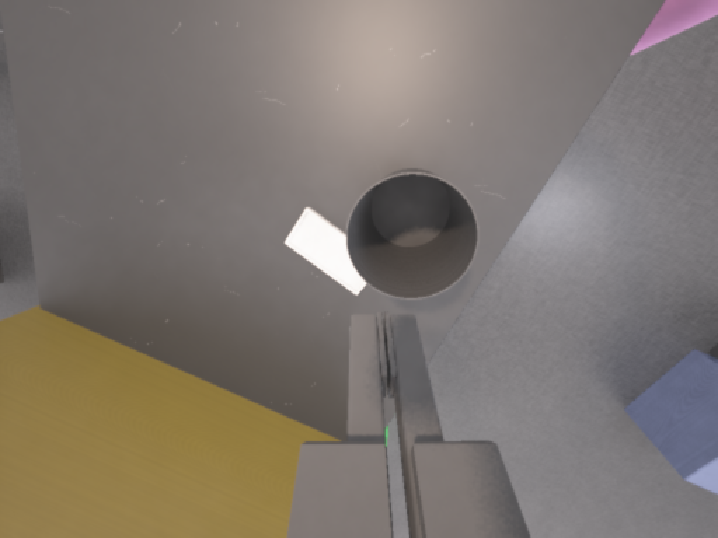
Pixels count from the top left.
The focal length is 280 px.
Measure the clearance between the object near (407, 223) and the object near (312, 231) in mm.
Approximately 35 millimeters.
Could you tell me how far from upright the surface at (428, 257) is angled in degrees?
Approximately 1°.
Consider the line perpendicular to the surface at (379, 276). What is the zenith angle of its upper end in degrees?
Approximately 90°.
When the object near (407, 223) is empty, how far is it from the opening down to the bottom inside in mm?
Approximately 182 millimeters.
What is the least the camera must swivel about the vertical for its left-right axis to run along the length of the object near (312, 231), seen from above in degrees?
Approximately 36°.
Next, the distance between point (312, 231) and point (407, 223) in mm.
Approximately 162 millimeters.
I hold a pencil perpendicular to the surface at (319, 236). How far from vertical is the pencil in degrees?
Approximately 0°.
